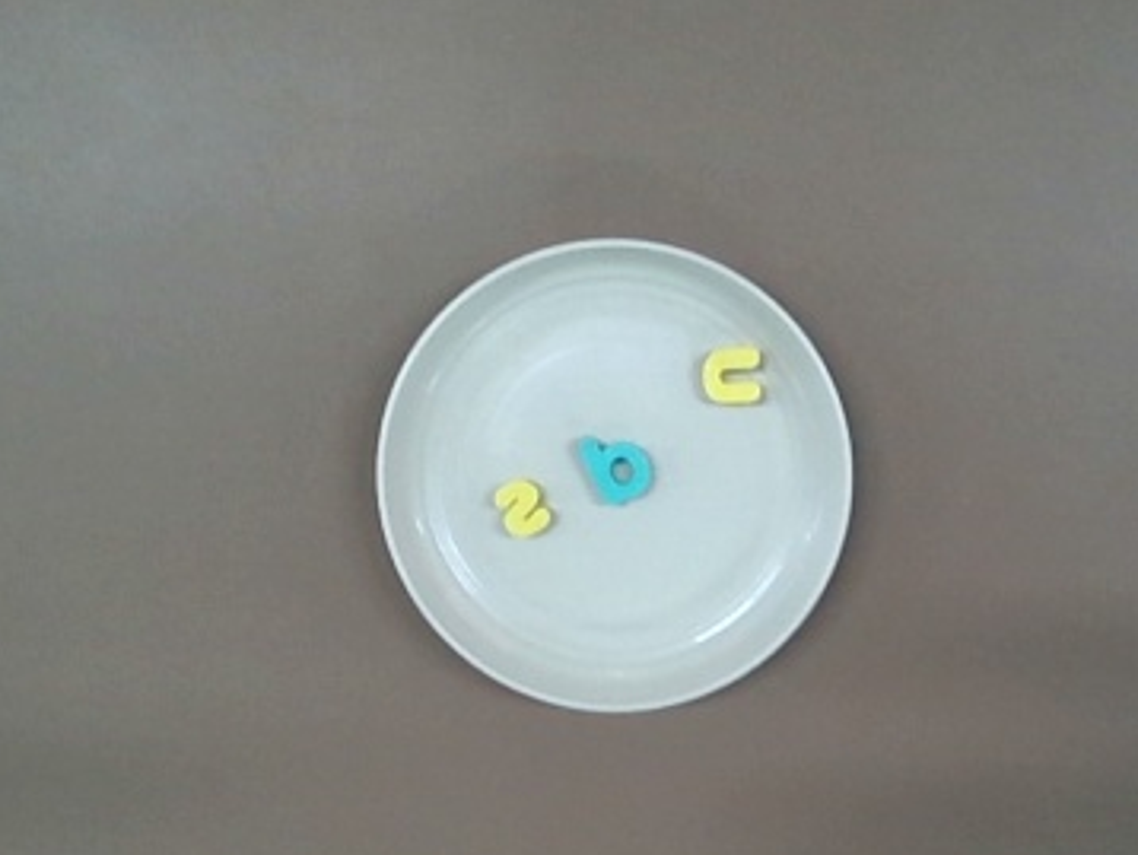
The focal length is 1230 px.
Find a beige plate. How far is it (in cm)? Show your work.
Pixel: (650, 608)
Opposite edges: (376, 476), (853, 476)
Size in the image = 853 - 376 = 477 px
Physical size ~ 20.0 cm
Distance from the camera = focal length * physical size / size in the image = 1230 * 20.0 / 477 = 51.6 cm
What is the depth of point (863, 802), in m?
0.571
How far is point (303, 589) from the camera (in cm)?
54.9
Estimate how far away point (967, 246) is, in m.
0.518
